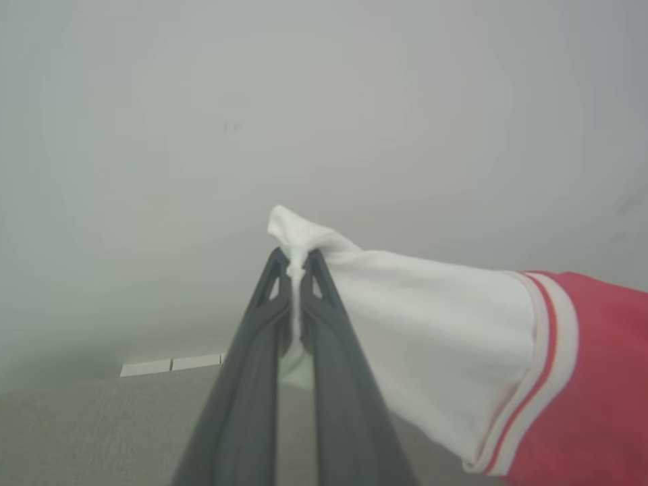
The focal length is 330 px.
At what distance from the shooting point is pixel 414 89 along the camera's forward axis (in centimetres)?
40.4

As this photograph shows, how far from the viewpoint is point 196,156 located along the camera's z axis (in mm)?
413

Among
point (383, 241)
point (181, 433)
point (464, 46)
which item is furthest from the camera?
point (383, 241)

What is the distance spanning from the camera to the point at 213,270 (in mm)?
519

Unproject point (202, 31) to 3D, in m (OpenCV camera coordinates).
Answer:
(-0.131, -0.228, 0.337)

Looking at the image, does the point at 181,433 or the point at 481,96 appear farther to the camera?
the point at 481,96

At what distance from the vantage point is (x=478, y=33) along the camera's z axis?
379 mm

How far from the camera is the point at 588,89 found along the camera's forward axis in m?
0.435

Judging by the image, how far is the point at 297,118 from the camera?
0.404 m

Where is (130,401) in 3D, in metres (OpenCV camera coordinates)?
(-0.217, 0.178, 0.358)

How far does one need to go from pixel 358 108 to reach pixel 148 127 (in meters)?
0.259

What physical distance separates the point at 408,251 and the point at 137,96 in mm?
439

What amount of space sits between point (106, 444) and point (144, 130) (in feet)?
1.138

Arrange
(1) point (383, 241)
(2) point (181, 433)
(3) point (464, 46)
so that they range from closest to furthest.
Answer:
(2) point (181, 433) < (3) point (464, 46) < (1) point (383, 241)

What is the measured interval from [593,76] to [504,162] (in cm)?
14.9

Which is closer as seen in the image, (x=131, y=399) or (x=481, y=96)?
(x=131, y=399)

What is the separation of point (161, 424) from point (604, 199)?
71.7 centimetres

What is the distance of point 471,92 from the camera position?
1.366 feet

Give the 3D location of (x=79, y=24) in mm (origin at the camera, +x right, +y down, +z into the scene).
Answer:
(-256, -230, 315)

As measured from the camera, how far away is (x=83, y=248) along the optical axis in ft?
1.525

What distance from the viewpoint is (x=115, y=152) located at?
0.394m

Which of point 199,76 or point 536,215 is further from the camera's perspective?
point 536,215

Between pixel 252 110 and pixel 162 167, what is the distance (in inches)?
5.52
